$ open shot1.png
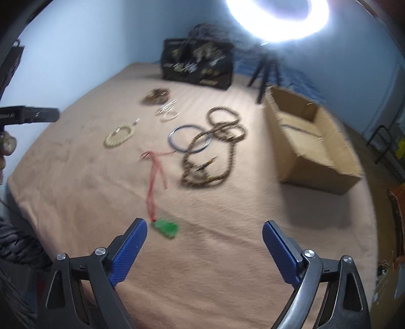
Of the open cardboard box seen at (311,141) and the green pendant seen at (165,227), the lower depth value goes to the green pendant.
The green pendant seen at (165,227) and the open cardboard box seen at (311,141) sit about 34.5cm from each other.
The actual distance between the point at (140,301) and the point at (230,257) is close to 11.7cm.
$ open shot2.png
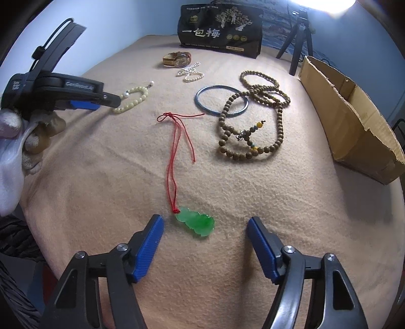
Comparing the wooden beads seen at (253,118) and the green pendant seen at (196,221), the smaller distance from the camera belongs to the green pendant.
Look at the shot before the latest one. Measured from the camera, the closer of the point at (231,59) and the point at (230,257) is the point at (230,257).
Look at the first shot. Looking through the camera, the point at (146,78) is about 45.8cm away.
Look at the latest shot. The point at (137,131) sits 16.5cm from the camera.
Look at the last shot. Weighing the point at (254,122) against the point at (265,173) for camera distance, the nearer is the point at (265,173).
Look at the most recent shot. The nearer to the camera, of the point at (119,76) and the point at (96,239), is the point at (96,239).
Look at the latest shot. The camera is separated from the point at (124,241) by 10.9cm.
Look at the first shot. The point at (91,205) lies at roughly 18.2cm from the camera.
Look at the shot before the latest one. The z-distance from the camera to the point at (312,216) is 19.1cm.
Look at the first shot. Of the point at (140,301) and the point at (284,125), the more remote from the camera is the point at (284,125).
